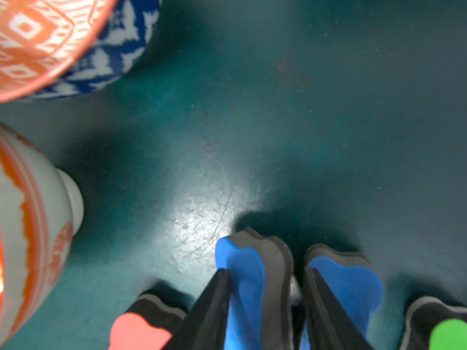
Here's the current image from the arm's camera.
Question: Tell me how much farther the gripper must advance to line up with the glazed orange bowl located at x=32, y=35. (in centimeters)
Answer: 5.4 cm

Question: right shift needed to reach the glazed orange bowl located at x=32, y=35?
Answer: no

Question: wrist cam: the glazed orange bowl located at x=32, y=35 above or below the jaws' center line, how far
(in centimeters)
Answer: 10.1 cm up

